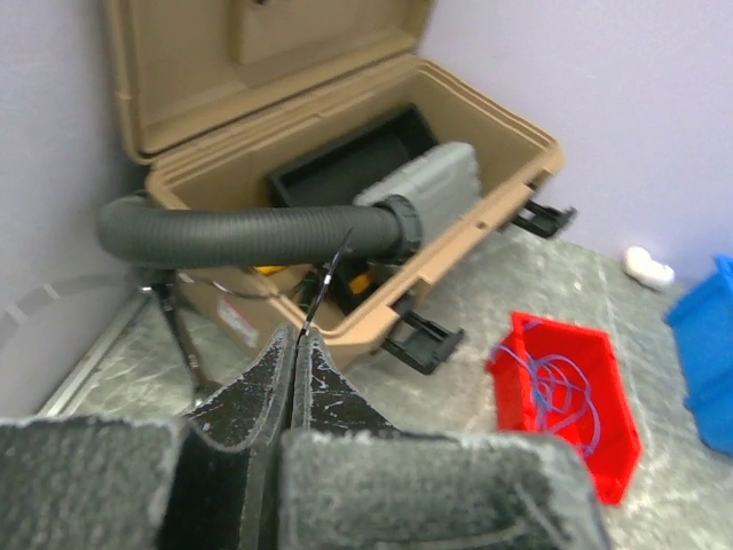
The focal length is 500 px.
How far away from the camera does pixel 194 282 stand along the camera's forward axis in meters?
0.503

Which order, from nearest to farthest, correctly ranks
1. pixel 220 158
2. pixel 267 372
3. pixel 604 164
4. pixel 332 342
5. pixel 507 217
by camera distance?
pixel 267 372, pixel 332 342, pixel 220 158, pixel 507 217, pixel 604 164

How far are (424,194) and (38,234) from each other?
0.388 meters

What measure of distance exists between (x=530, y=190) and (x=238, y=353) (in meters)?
0.367

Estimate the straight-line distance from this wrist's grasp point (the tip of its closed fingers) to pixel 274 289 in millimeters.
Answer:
247

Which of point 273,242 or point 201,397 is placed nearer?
point 273,242

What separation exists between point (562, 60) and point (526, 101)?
2.61 inches

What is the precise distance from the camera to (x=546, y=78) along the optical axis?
2.196 feet

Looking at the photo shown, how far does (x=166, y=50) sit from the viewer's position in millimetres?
405

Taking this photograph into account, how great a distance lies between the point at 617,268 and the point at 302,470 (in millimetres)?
859

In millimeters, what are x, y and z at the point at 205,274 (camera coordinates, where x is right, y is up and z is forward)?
(-154, 1, 460)

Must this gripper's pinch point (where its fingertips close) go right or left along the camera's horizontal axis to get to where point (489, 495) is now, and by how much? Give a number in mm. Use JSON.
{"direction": "right", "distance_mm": 27}

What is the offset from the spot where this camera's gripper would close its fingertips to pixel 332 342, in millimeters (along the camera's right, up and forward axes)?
(-7, -32, 224)

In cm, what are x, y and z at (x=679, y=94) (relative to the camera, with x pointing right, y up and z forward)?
(38.3, 22.2, 63.9)

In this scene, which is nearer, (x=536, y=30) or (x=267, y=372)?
(x=267, y=372)

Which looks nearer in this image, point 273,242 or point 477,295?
point 273,242

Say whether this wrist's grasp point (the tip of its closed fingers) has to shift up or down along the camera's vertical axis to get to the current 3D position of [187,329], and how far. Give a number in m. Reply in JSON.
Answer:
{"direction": "down", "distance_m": 0.042}

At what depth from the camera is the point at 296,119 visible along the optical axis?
532mm

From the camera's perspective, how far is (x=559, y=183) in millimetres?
762

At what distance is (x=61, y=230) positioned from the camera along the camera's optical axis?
39.4cm

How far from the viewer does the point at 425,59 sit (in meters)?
0.686

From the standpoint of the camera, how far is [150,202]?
42.9cm

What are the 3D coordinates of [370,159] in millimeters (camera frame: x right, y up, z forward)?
(4, 152, 660)

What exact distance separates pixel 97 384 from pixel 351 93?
0.430 meters

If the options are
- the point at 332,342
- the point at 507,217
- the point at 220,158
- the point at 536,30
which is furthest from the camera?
the point at 536,30

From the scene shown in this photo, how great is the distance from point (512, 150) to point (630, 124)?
16.3 cm

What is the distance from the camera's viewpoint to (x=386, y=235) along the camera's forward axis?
0.446m
